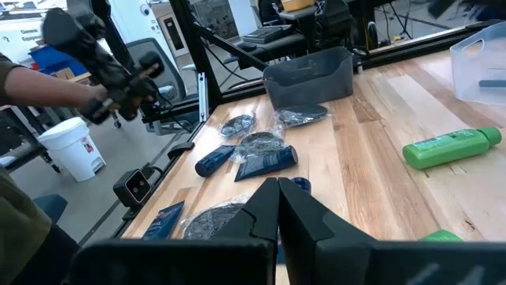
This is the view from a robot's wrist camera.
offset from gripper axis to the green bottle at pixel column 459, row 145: right: 22.8 centimetres, down: 4.9 centimetres
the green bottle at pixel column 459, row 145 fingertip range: 29.4 centimetres
